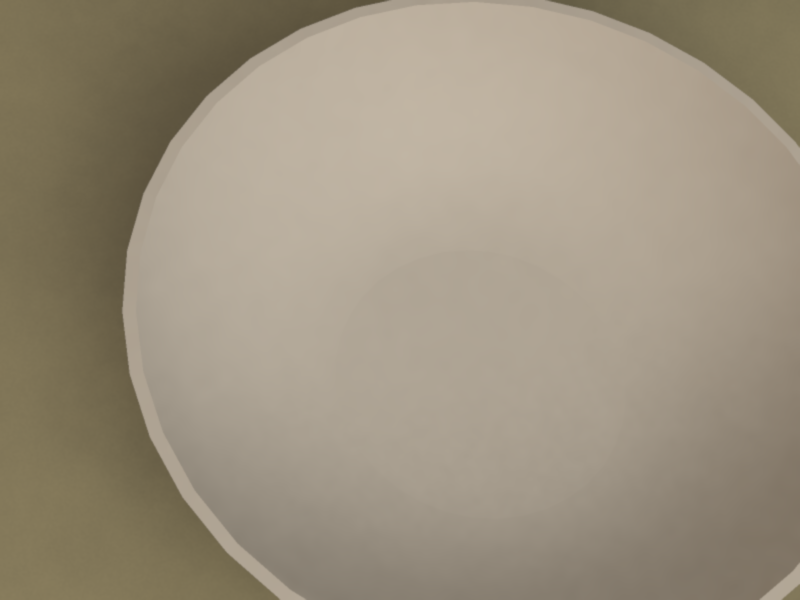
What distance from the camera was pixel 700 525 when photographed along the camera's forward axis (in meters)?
0.435

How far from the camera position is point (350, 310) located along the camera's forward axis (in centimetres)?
46.1

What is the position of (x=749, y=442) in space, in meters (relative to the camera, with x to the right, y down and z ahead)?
(0.085, 0.035, 0.446)

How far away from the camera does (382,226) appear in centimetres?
47.3

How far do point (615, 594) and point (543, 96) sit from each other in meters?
0.132

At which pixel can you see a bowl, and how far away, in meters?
[478,313], 0.466 meters

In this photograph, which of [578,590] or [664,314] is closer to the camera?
[578,590]

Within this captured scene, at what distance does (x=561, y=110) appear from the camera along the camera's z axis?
0.476 meters

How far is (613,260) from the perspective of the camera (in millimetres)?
477

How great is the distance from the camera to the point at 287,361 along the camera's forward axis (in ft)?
1.479

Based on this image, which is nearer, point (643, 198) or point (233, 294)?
point (233, 294)

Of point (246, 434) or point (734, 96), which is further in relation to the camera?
point (734, 96)

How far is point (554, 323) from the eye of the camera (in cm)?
46.8

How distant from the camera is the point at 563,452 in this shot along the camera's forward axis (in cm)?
45.1

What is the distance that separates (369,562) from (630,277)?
0.354 feet

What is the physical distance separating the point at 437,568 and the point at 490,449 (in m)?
0.036

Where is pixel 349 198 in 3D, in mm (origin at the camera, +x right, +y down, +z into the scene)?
(-13, -26, 469)

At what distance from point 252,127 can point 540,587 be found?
0.132 metres
